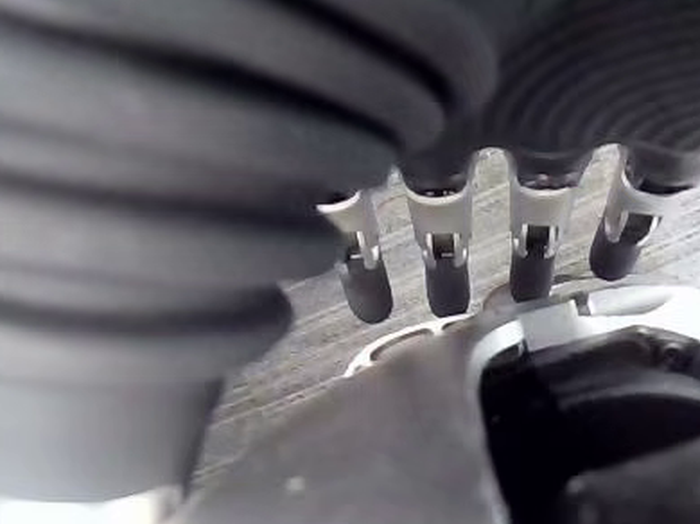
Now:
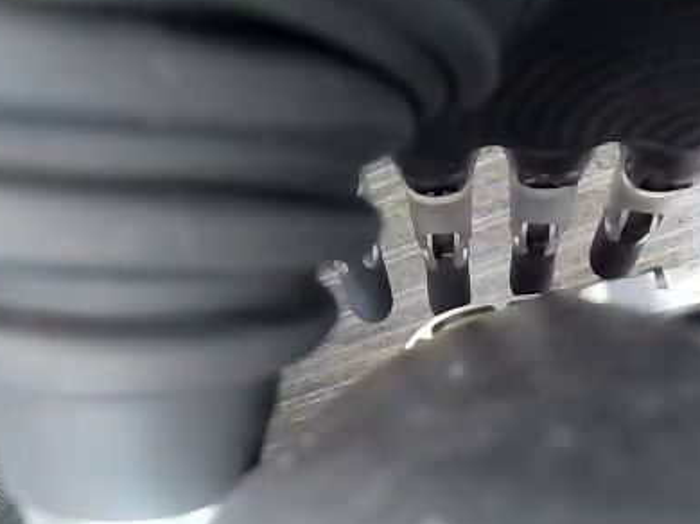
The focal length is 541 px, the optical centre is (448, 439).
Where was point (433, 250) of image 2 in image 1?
on the gripper
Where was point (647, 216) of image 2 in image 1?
on the gripper
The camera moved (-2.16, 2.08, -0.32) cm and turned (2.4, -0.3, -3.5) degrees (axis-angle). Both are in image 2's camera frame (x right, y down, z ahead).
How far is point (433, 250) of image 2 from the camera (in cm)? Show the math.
Match in image 1: it moves with the camera, so can't triangulate
Depth ~ 18.3 cm
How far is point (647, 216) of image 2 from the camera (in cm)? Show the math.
Match in image 1: it moves with the camera, so can't triangulate
Depth ~ 17.2 cm
